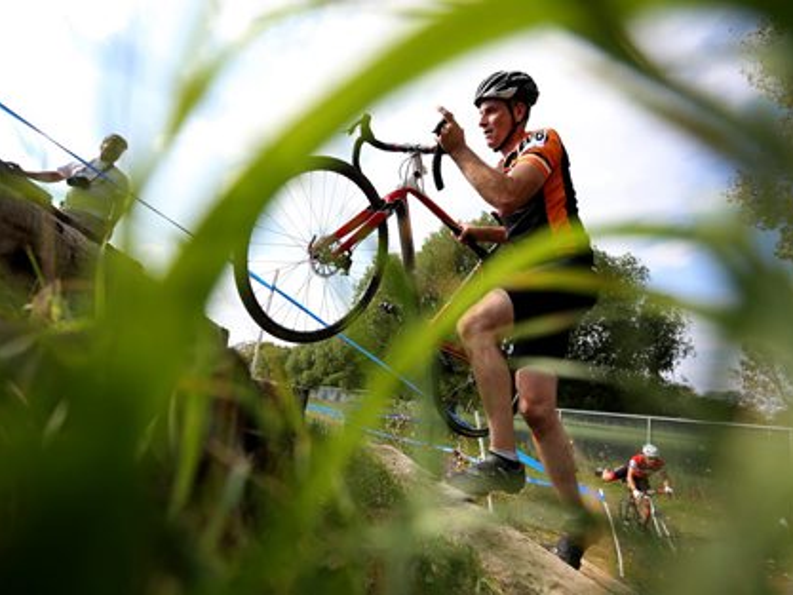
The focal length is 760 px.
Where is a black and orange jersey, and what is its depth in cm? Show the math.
Position in the image: (550, 192)
Endpoints: (533, 132), (571, 253)
Span in pixels = √((571 − 533)² + (253 − 132)²) = 127 px
Real span ≈ 44.0 cm
Depth = focal length × real span ÷ span in pixels = 760 × 44.0 ÷ 127 = 263.3 cm
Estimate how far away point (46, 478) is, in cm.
63.6
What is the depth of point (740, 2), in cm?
64.6
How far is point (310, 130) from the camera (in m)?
0.631
